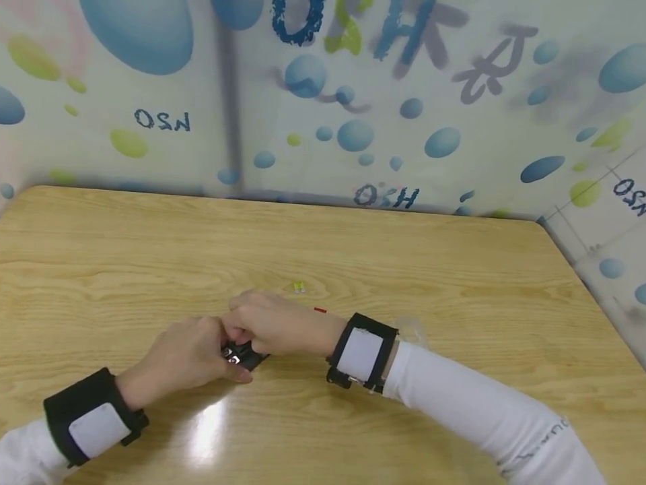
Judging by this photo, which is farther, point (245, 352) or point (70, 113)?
point (70, 113)

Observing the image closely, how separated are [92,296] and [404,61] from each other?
0.556m

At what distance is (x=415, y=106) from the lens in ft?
1.617

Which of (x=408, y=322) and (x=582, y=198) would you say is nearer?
(x=408, y=322)

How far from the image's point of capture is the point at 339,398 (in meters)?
0.397

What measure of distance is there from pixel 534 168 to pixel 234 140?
0.506 meters

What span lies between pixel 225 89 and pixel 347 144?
0.213 metres

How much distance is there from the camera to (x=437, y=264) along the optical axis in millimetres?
581

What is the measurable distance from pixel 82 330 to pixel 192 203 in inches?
10.71

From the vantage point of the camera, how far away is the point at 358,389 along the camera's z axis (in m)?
0.405

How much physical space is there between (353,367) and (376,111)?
0.412 m

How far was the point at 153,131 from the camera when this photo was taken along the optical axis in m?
0.478

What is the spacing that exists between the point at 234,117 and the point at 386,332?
40.0 centimetres

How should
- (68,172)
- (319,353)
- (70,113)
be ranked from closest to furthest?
1. (319,353)
2. (70,113)
3. (68,172)

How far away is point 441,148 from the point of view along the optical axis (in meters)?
0.562

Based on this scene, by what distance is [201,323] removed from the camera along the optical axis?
349 millimetres

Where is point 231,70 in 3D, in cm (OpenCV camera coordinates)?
(-12.4, -25.7, 42.4)

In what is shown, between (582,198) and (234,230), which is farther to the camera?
(582,198)

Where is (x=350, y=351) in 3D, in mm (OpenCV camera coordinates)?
(26, 118, 314)

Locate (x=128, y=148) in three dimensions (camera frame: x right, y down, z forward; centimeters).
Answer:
(-31.0, -16.7, 49.7)

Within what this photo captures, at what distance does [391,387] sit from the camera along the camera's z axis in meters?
0.309

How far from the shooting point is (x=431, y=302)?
517 millimetres

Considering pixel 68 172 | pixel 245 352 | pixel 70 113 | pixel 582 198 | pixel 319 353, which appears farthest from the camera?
pixel 582 198
